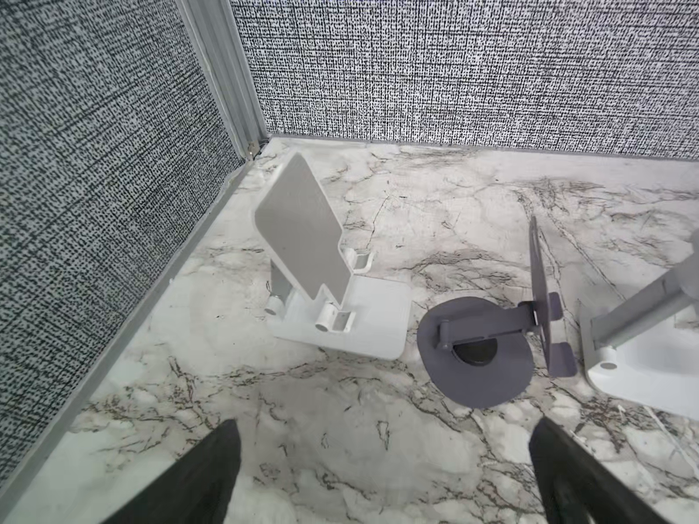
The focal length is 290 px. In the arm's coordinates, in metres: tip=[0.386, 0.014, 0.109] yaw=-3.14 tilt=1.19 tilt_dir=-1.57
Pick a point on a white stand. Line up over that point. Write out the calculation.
White stand: at (332, 308)
Spot straight below the gripper: (383, 487)
Error right in the picture ≈ -0.033 m
Error up in the picture ≈ 0.091 m
Picture right, in the arm's axes = (cos(yaw), sin(yaw)) = (cos(-3.14), sin(-3.14)) = (-1.000, -0.002)
Picture up, in the arm's axes = (-sin(yaw), cos(yaw)) = (0.002, -1.000)
Move = error right * picture right + error up * picture up = -0.033 * (-1.000, -0.002) + 0.091 * (0.002, -1.000) = (0.033, -0.091) m
New position = tip + move = (0.386, 0.014) + (0.033, -0.091) = (0.419, -0.077) m
Distance to move = sqrt(0.033^2 + (-0.091)^2) = 0.097 m
Already lined up (within 0.02 m)? 0.097 >= 0.02, so no
